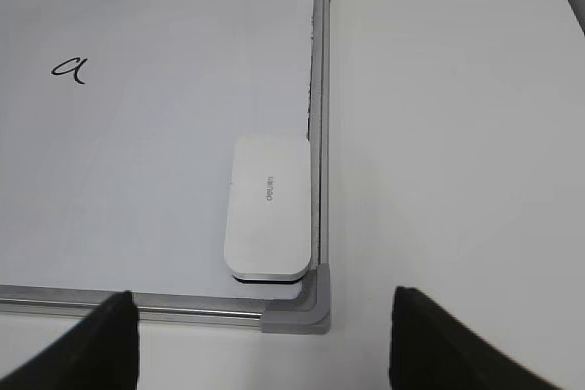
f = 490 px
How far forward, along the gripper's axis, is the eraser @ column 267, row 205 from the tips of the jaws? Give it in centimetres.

23.4 cm from the fingertips.

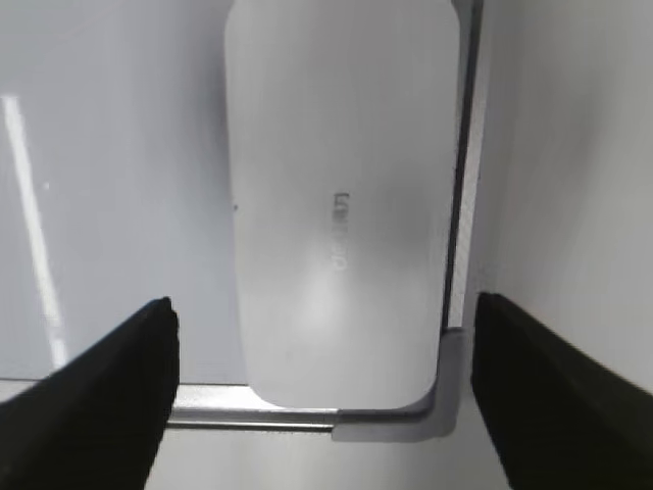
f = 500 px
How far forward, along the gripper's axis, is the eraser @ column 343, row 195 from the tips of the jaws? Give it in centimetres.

4.0 cm from the fingertips.

